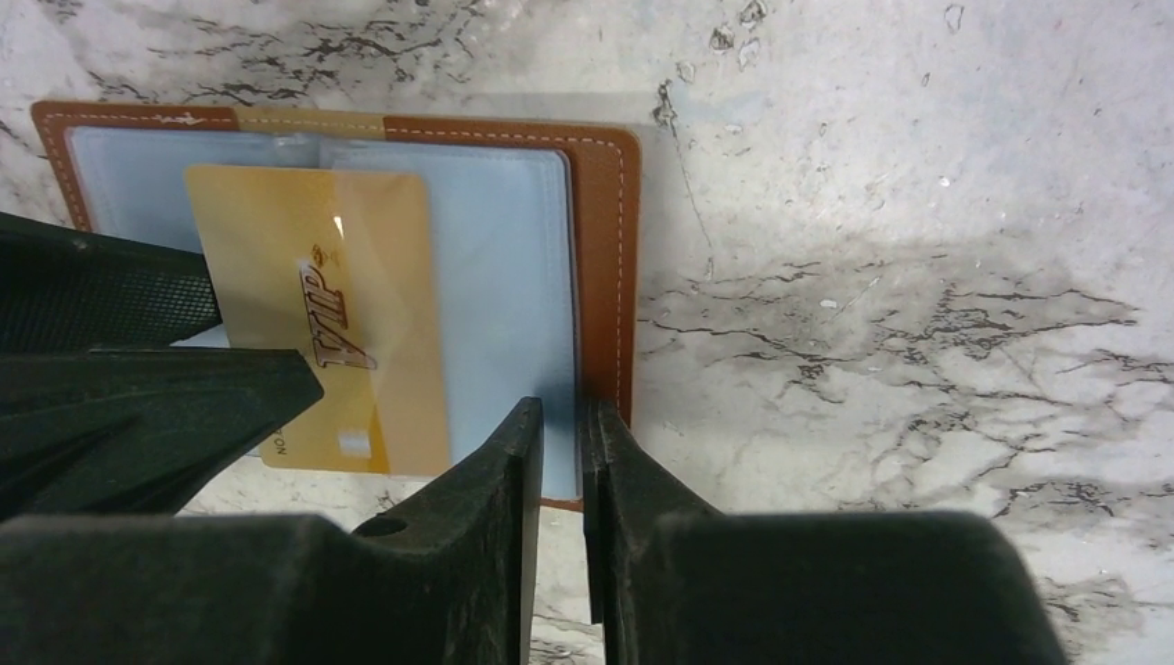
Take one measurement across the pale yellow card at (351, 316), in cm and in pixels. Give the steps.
Physical span ≈ 5.4 cm
Edges: (226, 328), (436, 308)
Span in pixels = √((436 − 226)² + (328 − 308)²) = 211 px
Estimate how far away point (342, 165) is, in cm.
13.6
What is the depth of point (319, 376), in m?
0.155
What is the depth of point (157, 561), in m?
0.032
